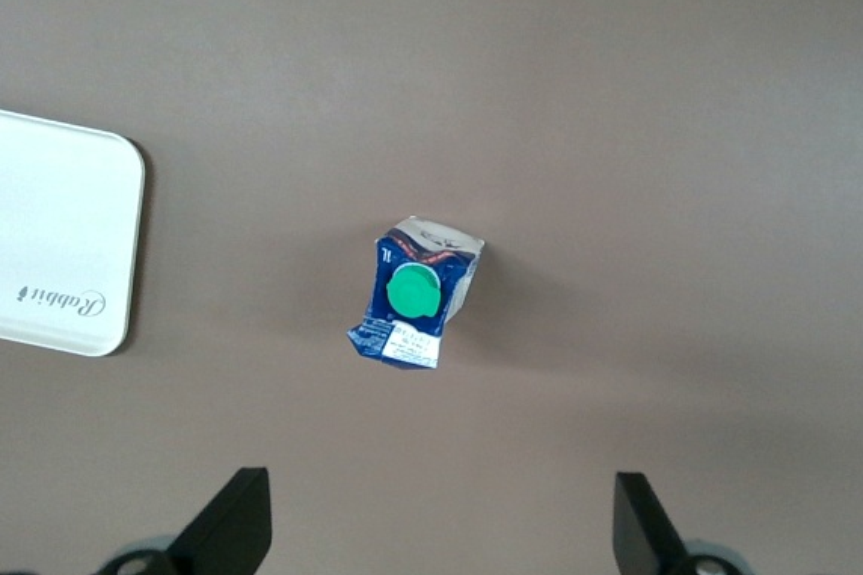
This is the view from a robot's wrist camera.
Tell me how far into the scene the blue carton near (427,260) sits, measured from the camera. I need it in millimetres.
378 millimetres
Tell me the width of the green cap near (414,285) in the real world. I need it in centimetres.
3.4 centimetres
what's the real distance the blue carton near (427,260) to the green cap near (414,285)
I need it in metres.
0.025 metres
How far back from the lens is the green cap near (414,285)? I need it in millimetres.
359 millimetres
